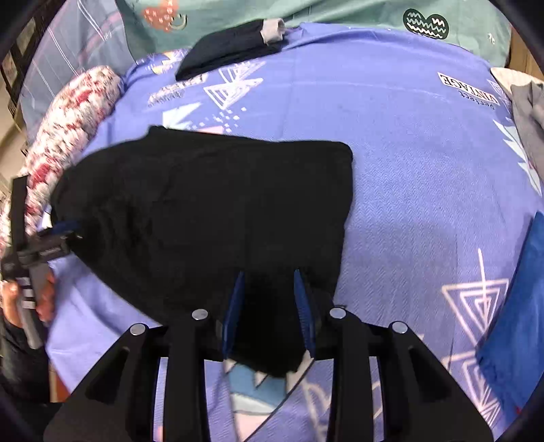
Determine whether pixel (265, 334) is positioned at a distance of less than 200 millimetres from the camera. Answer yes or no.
Yes.

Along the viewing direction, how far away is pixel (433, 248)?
Approx. 119 millimetres.

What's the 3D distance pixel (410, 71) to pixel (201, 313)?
Approx. 421 millimetres.

